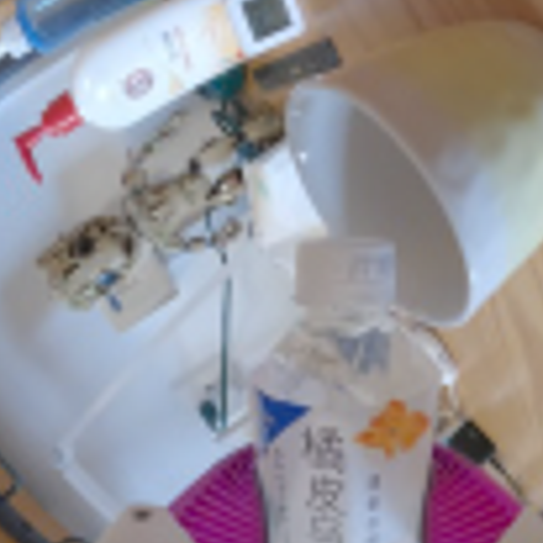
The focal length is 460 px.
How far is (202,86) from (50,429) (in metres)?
0.441

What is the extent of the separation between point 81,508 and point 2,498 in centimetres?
16.1

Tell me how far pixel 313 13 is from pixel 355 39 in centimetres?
3.8

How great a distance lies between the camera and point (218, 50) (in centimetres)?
28.8

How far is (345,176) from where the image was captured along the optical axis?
6.73 inches

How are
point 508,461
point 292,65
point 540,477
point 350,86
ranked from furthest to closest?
1. point 508,461
2. point 540,477
3. point 292,65
4. point 350,86

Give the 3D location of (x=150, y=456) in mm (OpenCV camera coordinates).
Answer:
(-162, 234, 544)

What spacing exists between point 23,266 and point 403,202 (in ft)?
1.536

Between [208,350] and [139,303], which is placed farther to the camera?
[208,350]

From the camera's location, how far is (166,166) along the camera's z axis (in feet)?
1.616

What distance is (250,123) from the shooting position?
39.2cm

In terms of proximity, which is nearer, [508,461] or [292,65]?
[292,65]

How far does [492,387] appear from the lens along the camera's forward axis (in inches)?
13.20

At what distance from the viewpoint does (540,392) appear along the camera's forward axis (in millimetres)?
274

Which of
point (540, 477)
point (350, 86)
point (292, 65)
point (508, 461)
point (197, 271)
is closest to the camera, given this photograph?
point (350, 86)

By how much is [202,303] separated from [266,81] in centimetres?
27.3

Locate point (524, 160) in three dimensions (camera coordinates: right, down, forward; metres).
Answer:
(0.066, -0.029, 0.105)

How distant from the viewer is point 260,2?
0.787ft

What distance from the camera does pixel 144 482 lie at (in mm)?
547

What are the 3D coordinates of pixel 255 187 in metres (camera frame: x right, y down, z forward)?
(-0.012, -0.061, 0.332)

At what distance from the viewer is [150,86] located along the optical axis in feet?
0.925

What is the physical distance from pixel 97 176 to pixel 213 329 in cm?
22.5

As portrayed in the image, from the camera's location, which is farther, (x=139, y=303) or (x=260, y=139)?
(x=139, y=303)
